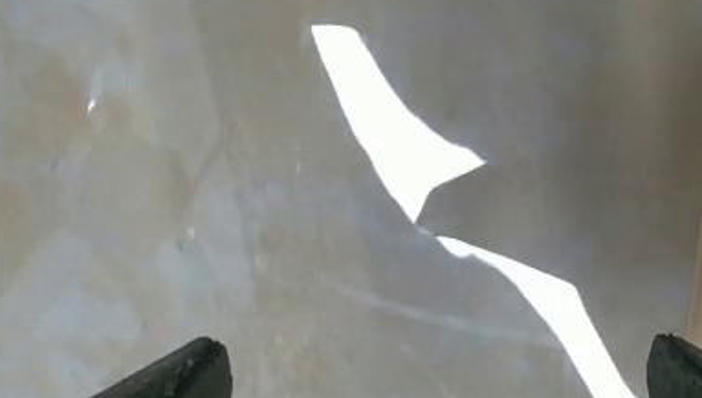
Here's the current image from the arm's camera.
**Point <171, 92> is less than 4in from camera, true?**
No.

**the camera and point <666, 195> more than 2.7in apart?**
Yes.

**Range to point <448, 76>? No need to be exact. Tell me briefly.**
About 7in.

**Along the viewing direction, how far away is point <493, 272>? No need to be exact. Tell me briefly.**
Its depth is about 7in.

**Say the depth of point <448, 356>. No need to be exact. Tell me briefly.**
Its depth is about 8in.

